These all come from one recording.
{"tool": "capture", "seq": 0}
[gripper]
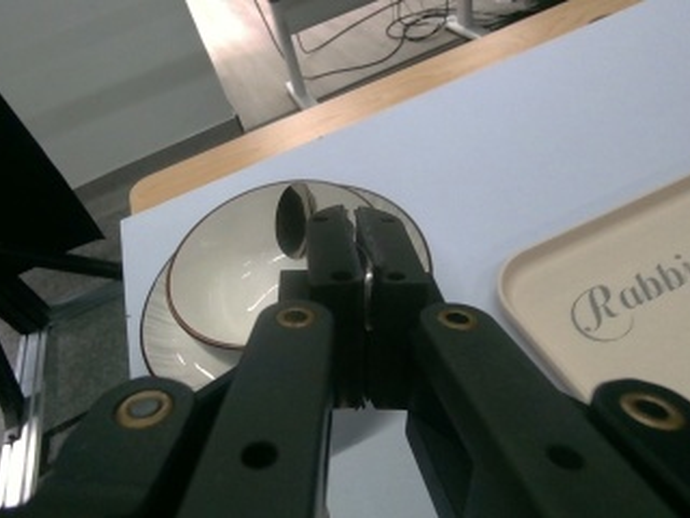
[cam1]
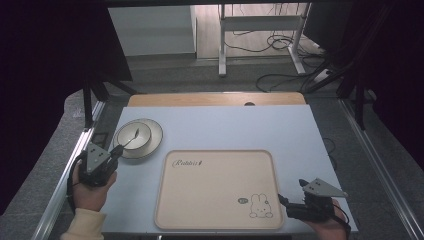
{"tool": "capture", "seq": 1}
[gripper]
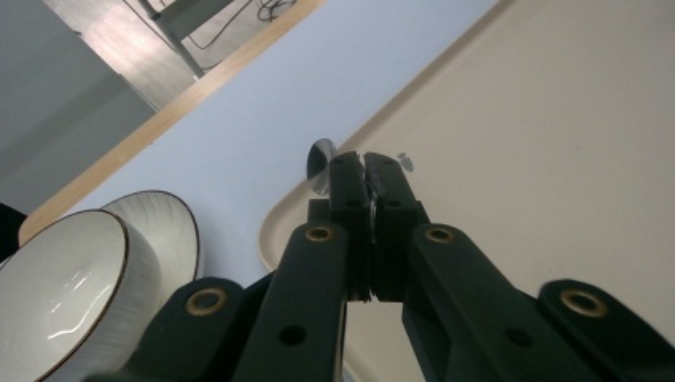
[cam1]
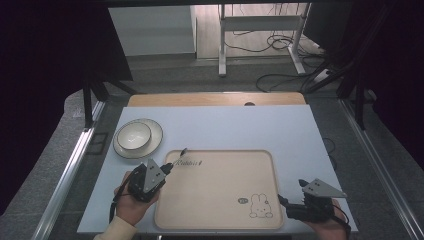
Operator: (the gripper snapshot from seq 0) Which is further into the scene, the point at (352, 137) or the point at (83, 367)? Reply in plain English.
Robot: My answer is the point at (83, 367).
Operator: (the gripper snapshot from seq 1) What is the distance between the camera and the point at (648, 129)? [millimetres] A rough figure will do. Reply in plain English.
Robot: I'd estimate 209mm.
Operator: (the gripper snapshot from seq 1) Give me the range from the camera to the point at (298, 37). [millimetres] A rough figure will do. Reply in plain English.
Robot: 431mm.
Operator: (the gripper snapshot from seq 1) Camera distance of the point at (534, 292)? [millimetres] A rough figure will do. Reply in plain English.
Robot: Approximately 180mm.
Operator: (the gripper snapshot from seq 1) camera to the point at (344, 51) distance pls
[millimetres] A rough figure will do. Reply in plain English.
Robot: Approximately 376mm.
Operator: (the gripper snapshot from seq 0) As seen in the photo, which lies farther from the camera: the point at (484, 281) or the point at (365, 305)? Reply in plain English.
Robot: The point at (484, 281) is deeper.
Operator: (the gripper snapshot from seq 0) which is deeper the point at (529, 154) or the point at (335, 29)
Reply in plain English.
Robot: That would be the point at (335, 29).
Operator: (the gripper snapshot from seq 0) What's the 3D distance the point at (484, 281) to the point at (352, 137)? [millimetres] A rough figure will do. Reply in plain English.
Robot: About 203mm, straight-line.
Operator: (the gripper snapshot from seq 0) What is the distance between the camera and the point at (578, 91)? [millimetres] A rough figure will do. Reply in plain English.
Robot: Approximately 410mm.
